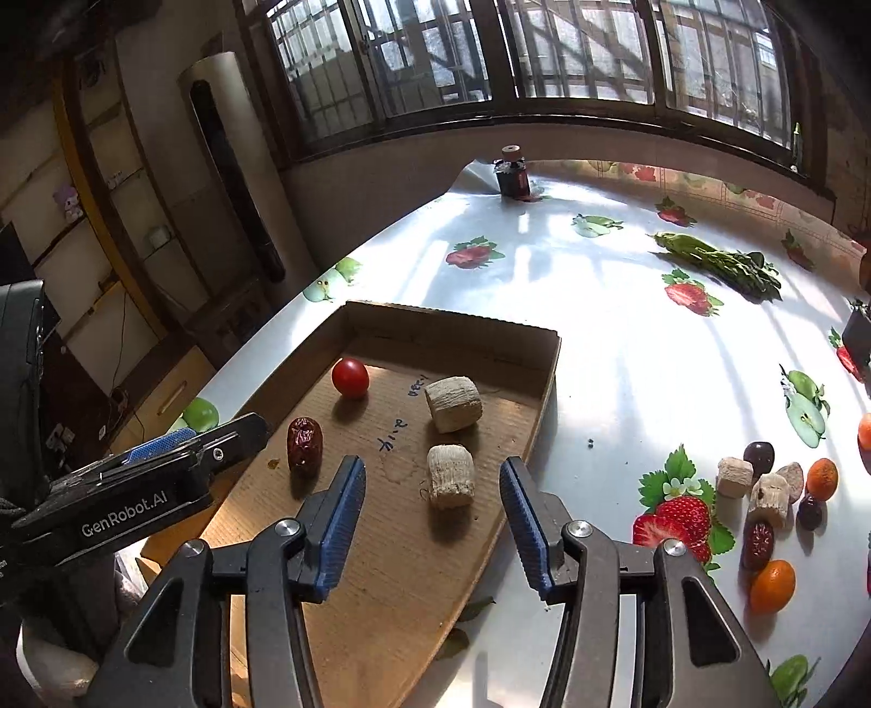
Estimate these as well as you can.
Q: Toward the date: must the beige chunk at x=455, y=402 shift left or right in the frame?
A: Left.
Q: For grasp planning: is the width of the beige chunk less than 5.7 cm? Answer yes or no.
A: Yes.
